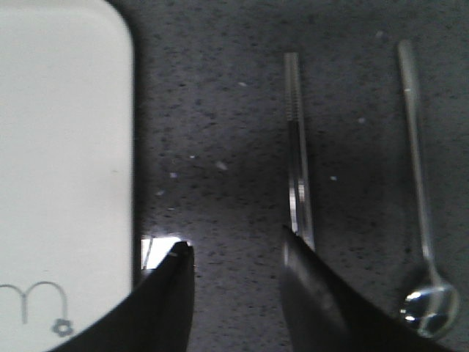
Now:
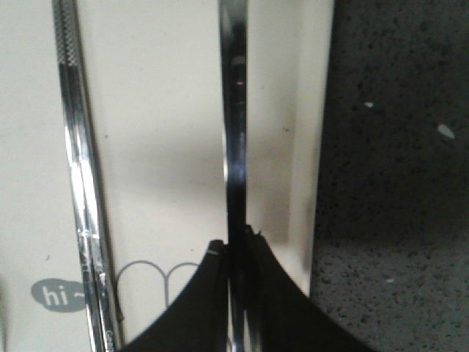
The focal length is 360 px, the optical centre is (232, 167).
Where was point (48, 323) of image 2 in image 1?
out of view
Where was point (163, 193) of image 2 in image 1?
[21, 224]
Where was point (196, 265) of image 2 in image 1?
[51, 283]
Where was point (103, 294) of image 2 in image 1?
out of view
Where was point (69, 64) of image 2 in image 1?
out of view
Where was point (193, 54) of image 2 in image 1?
[45, 121]
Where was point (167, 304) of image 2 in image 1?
[24, 322]
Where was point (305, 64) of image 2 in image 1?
[122, 125]
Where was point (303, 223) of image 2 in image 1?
[128, 236]
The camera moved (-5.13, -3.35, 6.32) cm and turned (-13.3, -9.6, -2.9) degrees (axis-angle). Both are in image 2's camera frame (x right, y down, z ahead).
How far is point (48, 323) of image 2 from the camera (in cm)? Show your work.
Same point in image 1: out of view, so can't triangulate
Estimated depth ≈ 17.8 cm
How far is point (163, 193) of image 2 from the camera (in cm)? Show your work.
Same point in image 1: (21, 224)
Lens distortion: small
Without the rotation = (21, 224) rotated by (13.3, 9.6, 2.9) degrees = (96, 130)
Disparity in x = 96 - 163 = -67 px
Pixels from centre = 96 - 232 = -136 px
Depth = (focal length × move right - pixels from centre × move ahead) / disparity = (360 × (-5.13) - (-136) × 6.32) / (-67) = (-1846.8 - (-859.52)) / (-67) = -987.28 / (-67) = 14.7 cm
